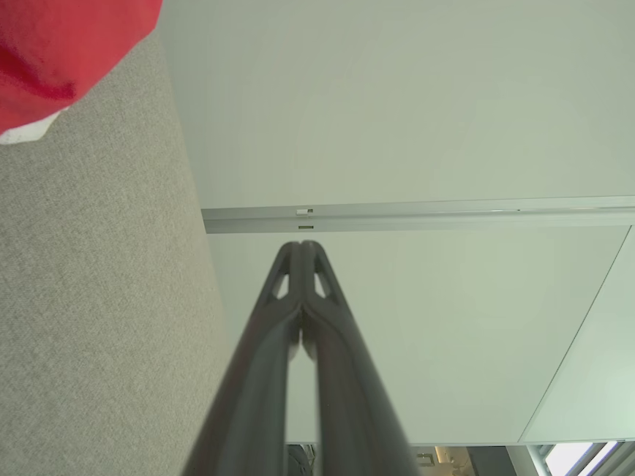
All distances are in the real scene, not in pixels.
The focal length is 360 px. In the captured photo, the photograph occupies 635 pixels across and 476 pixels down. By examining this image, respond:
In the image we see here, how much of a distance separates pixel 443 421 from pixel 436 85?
104.4 cm

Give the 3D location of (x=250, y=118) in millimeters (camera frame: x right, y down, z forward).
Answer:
(-129, -232, 676)

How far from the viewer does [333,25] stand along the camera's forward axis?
0.588 m

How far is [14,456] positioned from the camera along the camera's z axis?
15.6 cm

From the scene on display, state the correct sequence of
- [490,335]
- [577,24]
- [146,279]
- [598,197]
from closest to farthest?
[146,279]
[577,24]
[598,197]
[490,335]

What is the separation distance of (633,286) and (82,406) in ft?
3.544

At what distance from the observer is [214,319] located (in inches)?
18.43

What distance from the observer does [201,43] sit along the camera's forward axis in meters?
0.600

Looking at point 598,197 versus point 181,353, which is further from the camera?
point 598,197

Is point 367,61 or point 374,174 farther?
point 374,174

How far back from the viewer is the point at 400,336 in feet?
3.212

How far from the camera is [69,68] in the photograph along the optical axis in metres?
0.113

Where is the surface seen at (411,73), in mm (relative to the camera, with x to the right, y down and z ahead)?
(164, -288, 629)

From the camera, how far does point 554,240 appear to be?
0.788 m

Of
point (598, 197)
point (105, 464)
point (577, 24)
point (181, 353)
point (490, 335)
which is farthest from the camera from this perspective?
point (490, 335)

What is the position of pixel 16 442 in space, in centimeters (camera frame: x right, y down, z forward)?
(-14.7, 10.1, 15.8)

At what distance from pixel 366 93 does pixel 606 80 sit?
0.405 metres

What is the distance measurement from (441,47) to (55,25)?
631 mm

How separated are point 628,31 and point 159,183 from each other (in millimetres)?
752

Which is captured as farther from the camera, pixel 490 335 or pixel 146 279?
pixel 490 335

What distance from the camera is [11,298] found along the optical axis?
0.156m

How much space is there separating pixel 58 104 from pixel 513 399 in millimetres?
1306

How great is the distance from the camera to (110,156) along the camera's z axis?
23.7 cm
